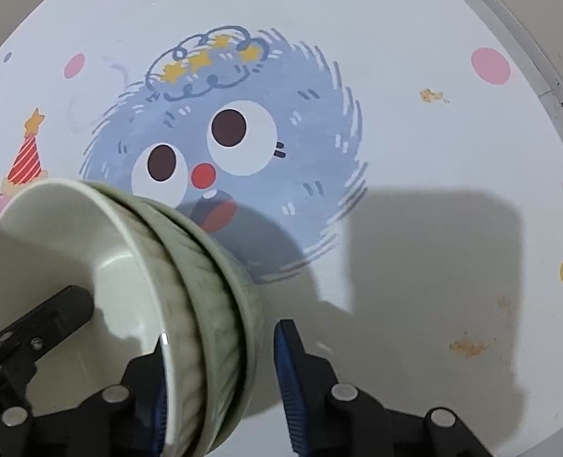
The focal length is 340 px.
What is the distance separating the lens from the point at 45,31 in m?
0.24

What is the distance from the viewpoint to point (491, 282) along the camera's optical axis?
13.9 cm

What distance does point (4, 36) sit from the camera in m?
0.62

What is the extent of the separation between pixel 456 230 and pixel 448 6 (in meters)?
0.14

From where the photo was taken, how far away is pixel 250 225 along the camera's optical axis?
16.8 cm

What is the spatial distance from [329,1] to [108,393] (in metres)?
0.22

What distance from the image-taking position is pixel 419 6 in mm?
158

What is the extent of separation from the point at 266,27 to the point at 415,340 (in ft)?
0.62

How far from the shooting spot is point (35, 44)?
23.9cm

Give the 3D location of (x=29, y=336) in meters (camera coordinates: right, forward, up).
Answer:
(-0.094, 0.097, -0.041)

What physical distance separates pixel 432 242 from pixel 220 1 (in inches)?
7.71

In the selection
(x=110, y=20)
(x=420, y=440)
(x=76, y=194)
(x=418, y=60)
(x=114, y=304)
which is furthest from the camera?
(x=110, y=20)

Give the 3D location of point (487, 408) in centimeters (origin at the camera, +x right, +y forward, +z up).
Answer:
(11.0, 13.2, -8.8)

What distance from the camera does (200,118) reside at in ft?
0.59

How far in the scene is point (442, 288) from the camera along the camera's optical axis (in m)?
0.14

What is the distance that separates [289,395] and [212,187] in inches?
4.71

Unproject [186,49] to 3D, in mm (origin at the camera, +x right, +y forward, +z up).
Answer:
(-56, 189, 116)

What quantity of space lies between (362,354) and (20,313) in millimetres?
158

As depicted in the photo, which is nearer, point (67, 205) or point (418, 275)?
point (67, 205)

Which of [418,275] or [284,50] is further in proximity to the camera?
[284,50]

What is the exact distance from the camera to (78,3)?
22.9 centimetres

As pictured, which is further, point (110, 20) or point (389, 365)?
point (110, 20)

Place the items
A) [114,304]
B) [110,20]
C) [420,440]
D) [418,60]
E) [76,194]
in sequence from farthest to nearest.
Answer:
[110,20]
[418,60]
[114,304]
[76,194]
[420,440]
